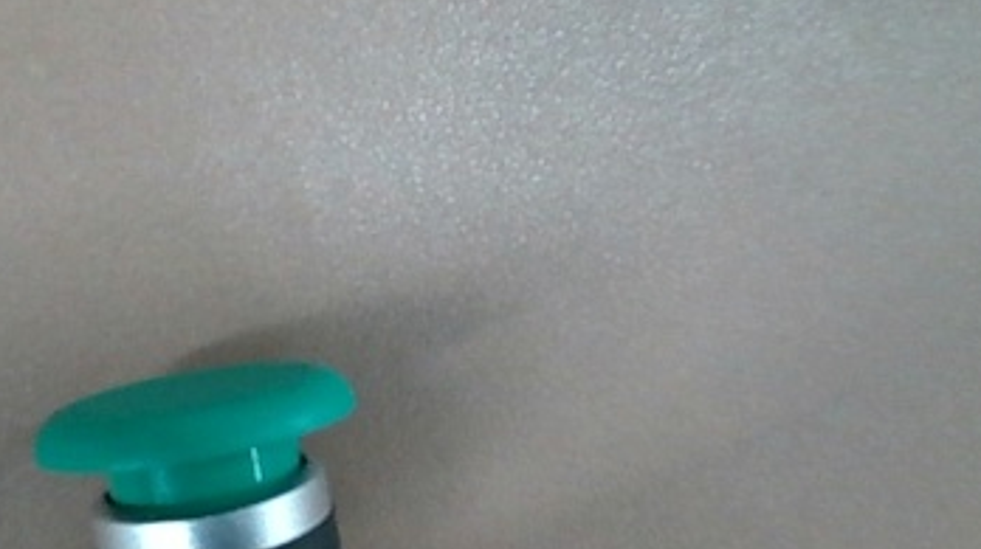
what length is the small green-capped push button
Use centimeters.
Approx. 3.5 cm
